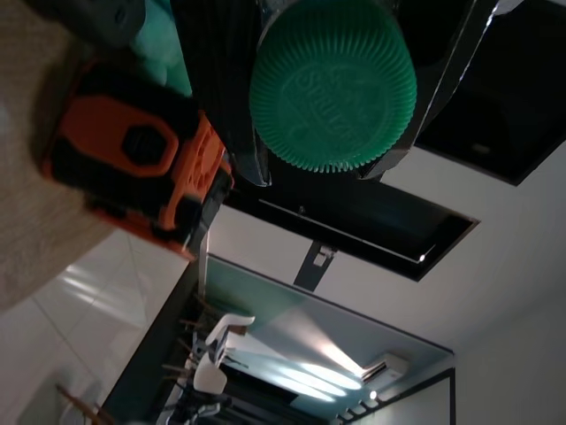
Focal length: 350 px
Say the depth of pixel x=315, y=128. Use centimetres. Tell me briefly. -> Maybe 6.9 cm.
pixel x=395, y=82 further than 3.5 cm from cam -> Yes
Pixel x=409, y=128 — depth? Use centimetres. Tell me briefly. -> Estimated at 7.9 cm.
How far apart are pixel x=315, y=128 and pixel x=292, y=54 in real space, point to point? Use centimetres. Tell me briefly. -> Around 1.4 cm, point to point.
